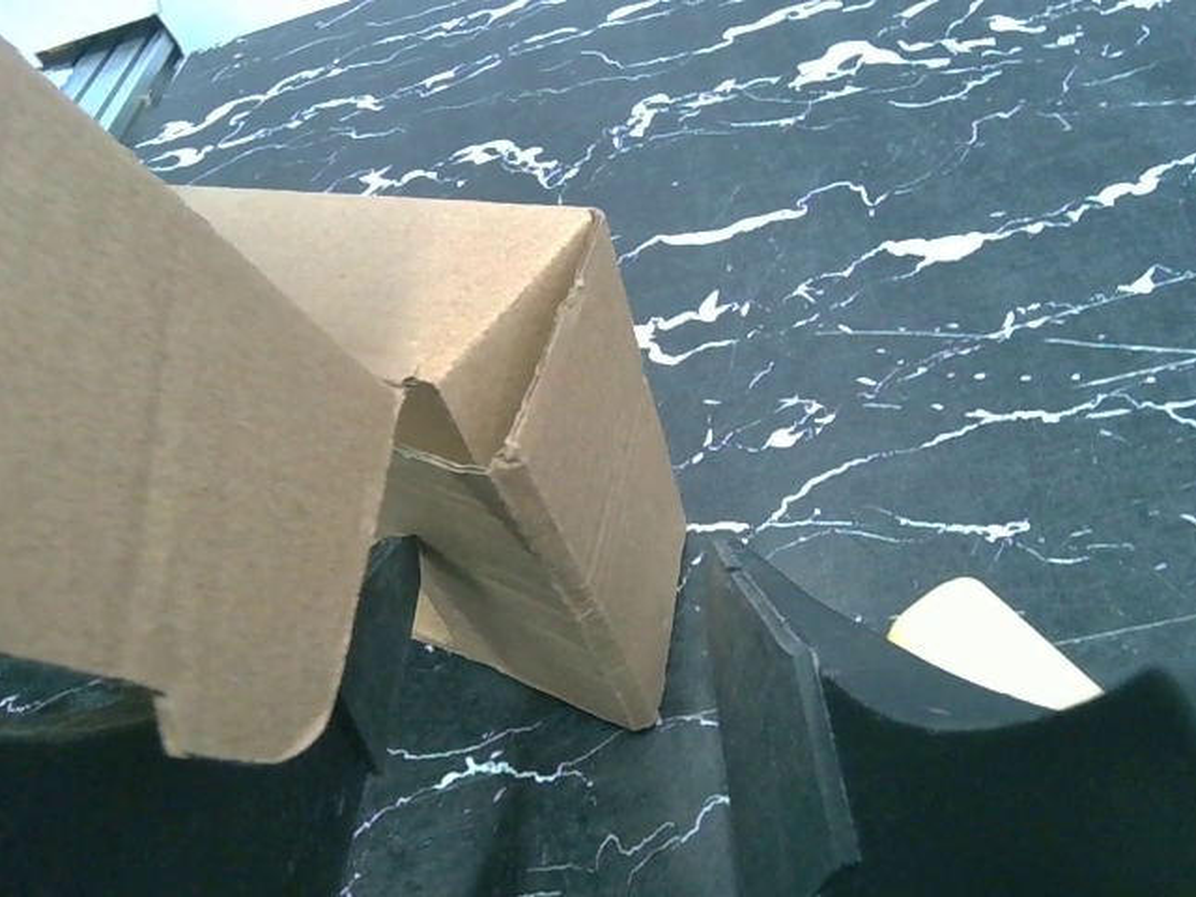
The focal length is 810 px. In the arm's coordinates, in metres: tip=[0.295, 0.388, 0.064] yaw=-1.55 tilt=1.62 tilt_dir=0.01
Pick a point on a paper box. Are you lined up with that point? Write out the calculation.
Paper box: pixel (103, 425)
Where the gripper would land if it went straight down: (554, 552)
Gap right in the picture ≈ -0.013 m
Gap up in the picture ≈ -0.045 m, after correcting for the viewing angle (in raw pixels, the point is above the landing spot)
Picture right, in the arm's axes = (cos(yaw), sin(yaw)) = (cos(-1.55), sin(-1.55)) = (0.021, -1.000)
Picture up, in the arm's axes = (-sin(yaw), cos(yaw)) = (1.000, 0.021)
Move = gap right × picture right + gap up × picture up = -0.013 × (0.021, -1.000) + (-0.045) × (1.000, 0.021) = (-0.045, 0.012) m
New position = tip + move = (0.295, 0.388) + (-0.045, 0.012) = (0.250, 0.400) m
Length of the move = √((-0.045)² + 0.012²) = 0.047 m
Lined up (within 0.02 m)? 0.047 ≥ 0.02, so no
